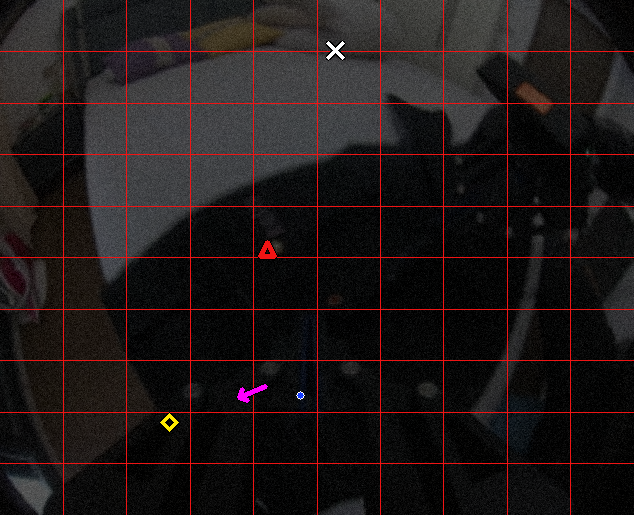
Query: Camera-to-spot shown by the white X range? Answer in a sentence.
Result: From the viewpoint of this photo, the spot shown by the white X is 90.6 centimeters away.
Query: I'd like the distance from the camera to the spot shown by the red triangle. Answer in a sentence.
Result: The spot shown by the red triangle is at a depth of 19.9 centimeters.
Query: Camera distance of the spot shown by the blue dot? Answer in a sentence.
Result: The depth of the spot shown by the blue dot is 6.9 centimeters.
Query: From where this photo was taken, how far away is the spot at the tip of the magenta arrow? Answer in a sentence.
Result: From where the picture was taken, the spot at the tip of the magenta arrow is about 6.2 centimeters away.
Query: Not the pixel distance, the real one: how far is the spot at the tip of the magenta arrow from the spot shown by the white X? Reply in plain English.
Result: Straight-line distance, the spot at the tip of the magenta arrow to the spot shown by the white X: 135.3 centimeters.
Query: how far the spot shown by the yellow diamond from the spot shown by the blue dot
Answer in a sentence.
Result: The straight-line distance between the spot shown by the yellow diamond and the spot shown by the blue dot is 4.2 centimeters.
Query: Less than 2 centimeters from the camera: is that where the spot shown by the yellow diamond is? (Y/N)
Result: N.
